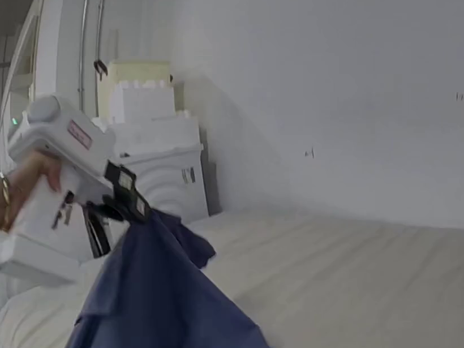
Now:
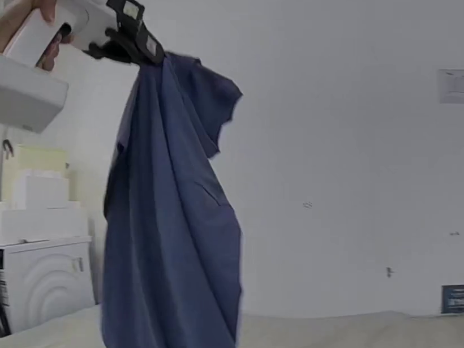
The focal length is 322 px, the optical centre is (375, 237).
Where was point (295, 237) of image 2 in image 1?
[446, 134]
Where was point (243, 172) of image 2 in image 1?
[381, 62]
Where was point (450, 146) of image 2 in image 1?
out of view
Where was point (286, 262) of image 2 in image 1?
[434, 163]
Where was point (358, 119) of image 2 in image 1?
out of view
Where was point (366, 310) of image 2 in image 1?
out of view
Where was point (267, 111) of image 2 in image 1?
out of view
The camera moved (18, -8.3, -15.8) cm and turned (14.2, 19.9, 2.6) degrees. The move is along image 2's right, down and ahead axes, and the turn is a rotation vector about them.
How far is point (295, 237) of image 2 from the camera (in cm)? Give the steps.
In image 1: (446, 134)
Lens distortion: too large to triangulate
Estimated depth ≈ 132.9 cm
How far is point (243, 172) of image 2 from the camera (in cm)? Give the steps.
In image 1: (381, 62)
Lens distortion: too large to triangulate
Estimated depth ≈ 131.5 cm
